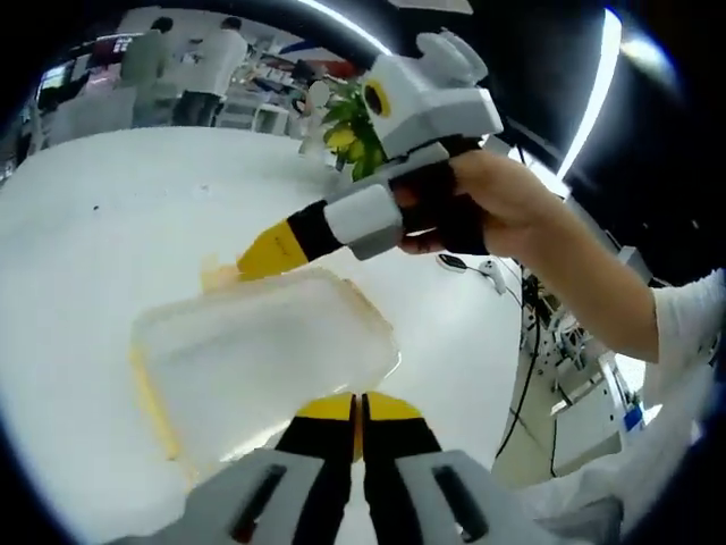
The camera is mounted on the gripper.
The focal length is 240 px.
more distant: the point at (538, 136) or the point at (344, 225): the point at (538, 136)
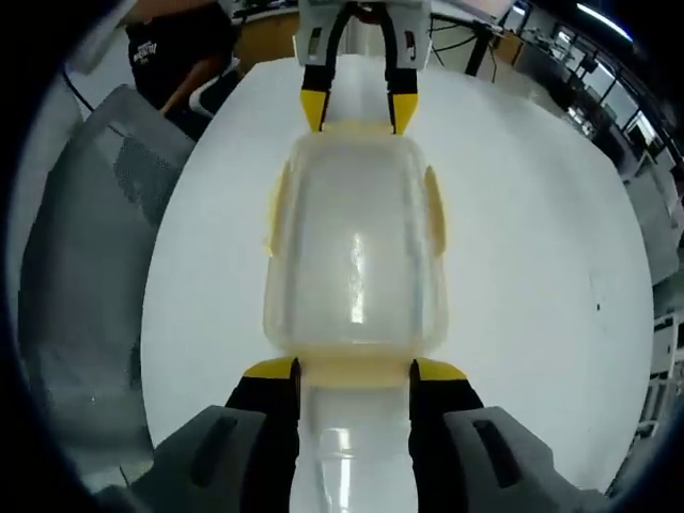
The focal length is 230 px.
more distant: the point at (309, 175) or the point at (278, 165): the point at (278, 165)
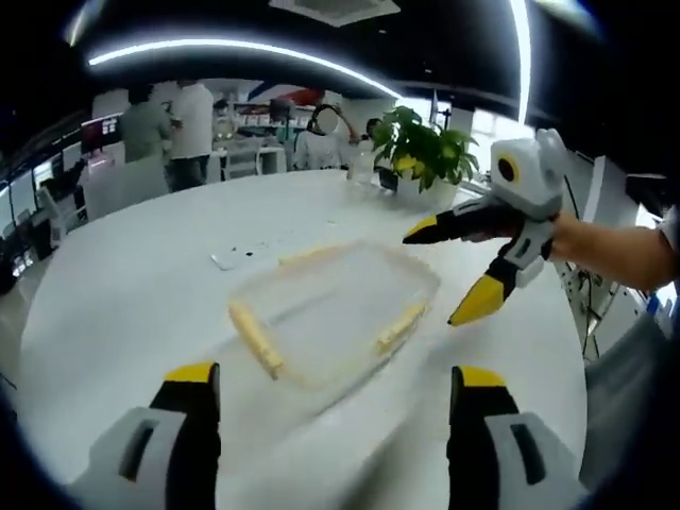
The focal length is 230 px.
more distant: the point at (432, 171) or the point at (264, 166): the point at (264, 166)
